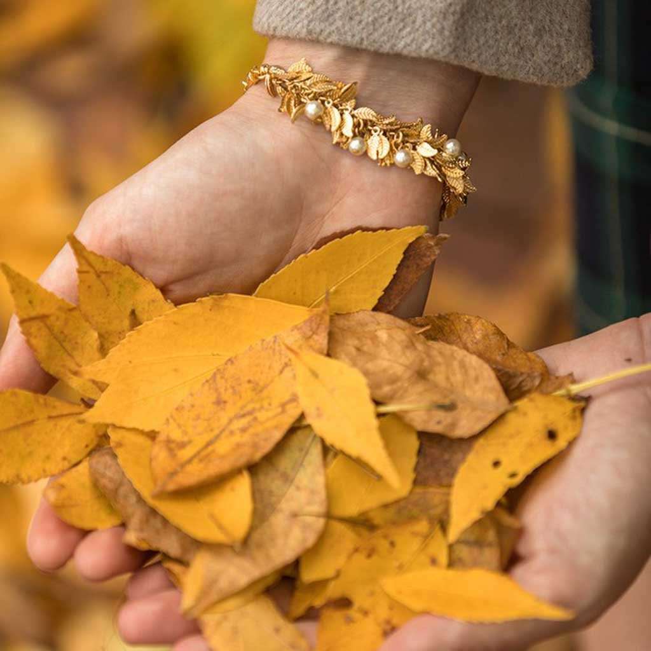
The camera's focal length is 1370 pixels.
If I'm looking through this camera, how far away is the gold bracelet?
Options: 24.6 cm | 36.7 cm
36.7 cm
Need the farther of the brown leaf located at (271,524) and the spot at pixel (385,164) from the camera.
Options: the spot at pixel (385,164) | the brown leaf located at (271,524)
the spot at pixel (385,164)
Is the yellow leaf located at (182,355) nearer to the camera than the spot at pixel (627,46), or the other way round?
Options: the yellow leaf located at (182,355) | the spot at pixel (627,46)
the yellow leaf located at (182,355)
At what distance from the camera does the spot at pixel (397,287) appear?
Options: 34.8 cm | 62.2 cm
34.8 cm
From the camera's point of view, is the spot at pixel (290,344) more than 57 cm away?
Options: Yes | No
No
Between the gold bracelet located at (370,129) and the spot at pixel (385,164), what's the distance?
1.0 cm
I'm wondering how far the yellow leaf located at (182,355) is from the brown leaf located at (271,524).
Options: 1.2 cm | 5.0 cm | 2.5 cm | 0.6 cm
5.0 cm
